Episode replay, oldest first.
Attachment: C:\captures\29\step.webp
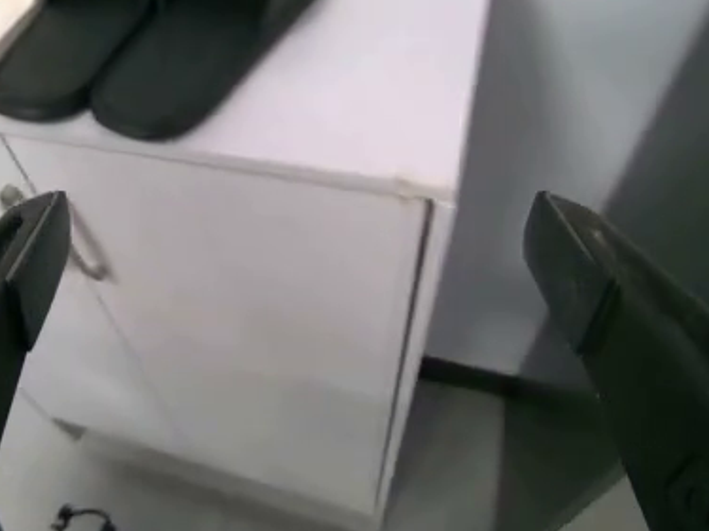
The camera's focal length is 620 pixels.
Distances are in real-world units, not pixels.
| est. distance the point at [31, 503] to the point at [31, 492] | 0.6 inches. |
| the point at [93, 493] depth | 32.9 inches. |
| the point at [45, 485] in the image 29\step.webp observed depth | 32.9 inches. |
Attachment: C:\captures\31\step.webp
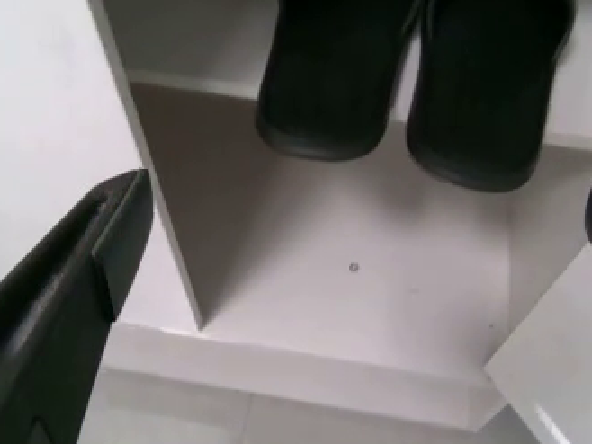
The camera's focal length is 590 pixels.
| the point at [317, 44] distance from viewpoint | 11.8 inches. |
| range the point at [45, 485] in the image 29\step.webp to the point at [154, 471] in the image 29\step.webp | 6.2 inches. |
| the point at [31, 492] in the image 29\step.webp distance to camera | 32.7 inches. |
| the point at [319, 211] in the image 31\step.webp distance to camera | 19.5 inches. |
